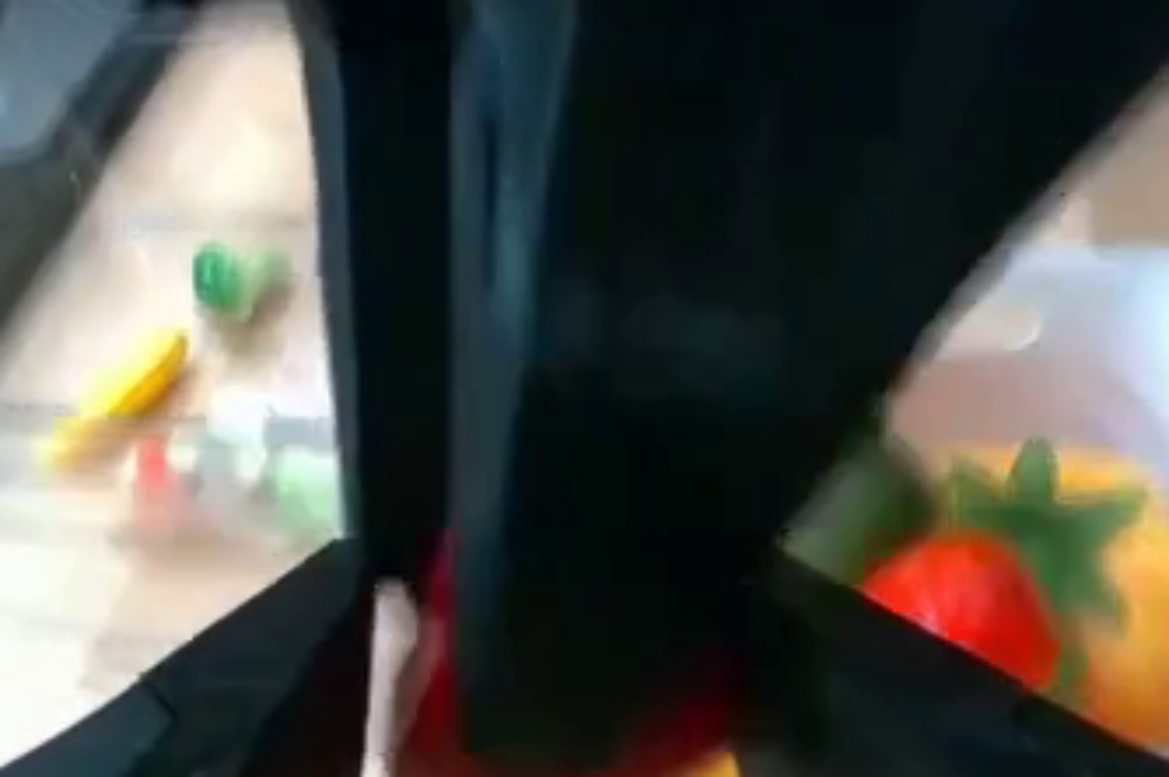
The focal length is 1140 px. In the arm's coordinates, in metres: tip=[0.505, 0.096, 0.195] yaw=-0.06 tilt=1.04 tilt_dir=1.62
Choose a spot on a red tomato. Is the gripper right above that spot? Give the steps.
Red tomato: at (953, 582)
Where the gripper would land: (559, 584)
Gap right in the image ≈ 0.059 m
Gap up in the image ≈ 0.039 m
Image right, in the arm's axes = (cos(yaw), sin(yaw)) = (cos(-0.06), sin(-0.06)) = (0.998, -0.060)
Image up, in the arm's axes = (-sin(yaw), cos(yaw)) = (0.060, 0.998)
Move = gap right · image right + gap up · image up = 0.059 · (0.998, -0.060) + 0.039 · (0.060, 0.998) = (0.061, 0.035) m
Target = tip + move = (0.505, 0.096) + (0.061, 0.035) = (0.566, 0.131) m
Distance to move = √(0.061² + 0.035²) = 0.070 m
Lined up (within 0.02 m)? 0.070 ≥ 0.02, so no
